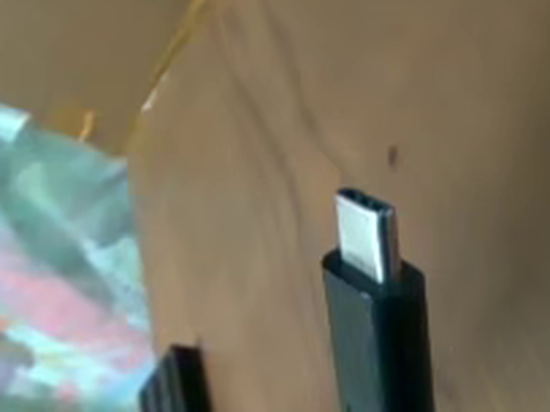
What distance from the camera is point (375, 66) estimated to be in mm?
586

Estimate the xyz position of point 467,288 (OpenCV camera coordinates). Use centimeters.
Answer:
(9.9, 4.2, 44.3)

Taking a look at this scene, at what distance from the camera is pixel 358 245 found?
84mm

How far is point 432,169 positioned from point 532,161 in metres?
0.081

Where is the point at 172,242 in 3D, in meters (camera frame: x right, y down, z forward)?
(-0.089, 0.033, 0.803)

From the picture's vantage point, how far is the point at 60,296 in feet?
3.849

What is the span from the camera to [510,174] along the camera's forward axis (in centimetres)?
43.9

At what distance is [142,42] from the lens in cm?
95.7

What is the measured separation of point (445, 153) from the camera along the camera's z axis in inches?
19.39

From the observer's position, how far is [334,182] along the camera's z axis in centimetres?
58.9

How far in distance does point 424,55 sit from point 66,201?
0.645 metres

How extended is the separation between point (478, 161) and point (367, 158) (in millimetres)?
108

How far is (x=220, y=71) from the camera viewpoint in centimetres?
82.6

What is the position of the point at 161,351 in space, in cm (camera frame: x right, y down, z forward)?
(-9.3, 12.2, 75.7)

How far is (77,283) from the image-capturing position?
45.74 inches

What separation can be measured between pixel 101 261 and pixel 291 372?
62.7 cm
